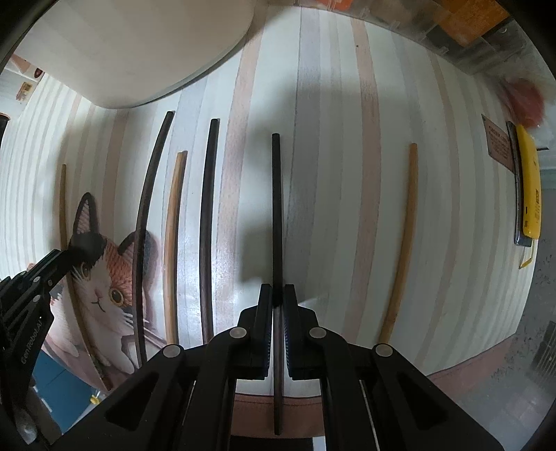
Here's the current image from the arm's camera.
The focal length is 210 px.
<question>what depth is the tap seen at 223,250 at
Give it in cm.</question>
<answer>not in frame</answer>
<question>Give me the direct distance from the point at 262,401 to the point at 131,295. Give it in cm.</question>
<answer>13.6</answer>
<question>Find a dark chopstick. Give the pixel, then the depth in cm.</question>
<answer>276,208, 12.6 cm</answer>
